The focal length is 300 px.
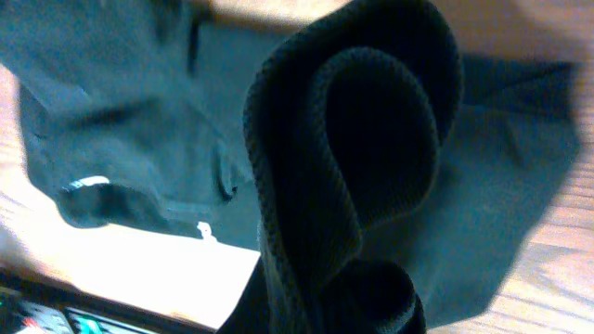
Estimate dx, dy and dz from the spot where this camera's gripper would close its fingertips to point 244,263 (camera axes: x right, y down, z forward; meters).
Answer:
(-0.048, 0.060, 0.197)

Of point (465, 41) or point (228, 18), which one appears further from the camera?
point (228, 18)

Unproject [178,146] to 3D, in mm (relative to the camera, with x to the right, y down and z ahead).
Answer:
(-79, -13, 205)

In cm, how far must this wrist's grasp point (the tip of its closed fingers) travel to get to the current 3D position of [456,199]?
14.0

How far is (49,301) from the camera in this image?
0.407 meters

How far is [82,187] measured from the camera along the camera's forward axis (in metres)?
0.255

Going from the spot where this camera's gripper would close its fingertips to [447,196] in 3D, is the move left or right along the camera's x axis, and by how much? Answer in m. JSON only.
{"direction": "right", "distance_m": 0.097}

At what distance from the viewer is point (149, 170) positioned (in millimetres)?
217

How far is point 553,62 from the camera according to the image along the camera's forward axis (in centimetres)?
15.7

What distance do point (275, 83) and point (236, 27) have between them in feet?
0.471

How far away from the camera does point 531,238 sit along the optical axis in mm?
203

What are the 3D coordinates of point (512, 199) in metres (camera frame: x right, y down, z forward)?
(0.135, 0.021, 0.185)

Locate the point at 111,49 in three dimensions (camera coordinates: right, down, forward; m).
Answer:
(-0.115, -0.073, 0.188)

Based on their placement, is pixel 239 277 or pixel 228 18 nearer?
pixel 228 18

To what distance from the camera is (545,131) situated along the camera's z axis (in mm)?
167

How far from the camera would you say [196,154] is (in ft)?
0.673

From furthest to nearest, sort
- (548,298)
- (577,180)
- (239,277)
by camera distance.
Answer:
(239,277) > (548,298) > (577,180)

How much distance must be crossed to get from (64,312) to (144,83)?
0.392 m

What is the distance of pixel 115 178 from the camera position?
0.786ft

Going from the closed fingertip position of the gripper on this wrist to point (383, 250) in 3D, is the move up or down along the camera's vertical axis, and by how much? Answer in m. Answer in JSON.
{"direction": "down", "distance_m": 0.024}

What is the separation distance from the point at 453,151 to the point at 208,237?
0.210 metres

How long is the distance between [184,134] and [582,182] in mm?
250

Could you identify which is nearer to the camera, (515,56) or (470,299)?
(515,56)

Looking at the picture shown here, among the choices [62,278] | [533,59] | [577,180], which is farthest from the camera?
[62,278]

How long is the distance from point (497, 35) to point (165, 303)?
40.8 centimetres

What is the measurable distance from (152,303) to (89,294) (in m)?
0.105

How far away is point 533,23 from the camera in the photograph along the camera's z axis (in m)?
0.152
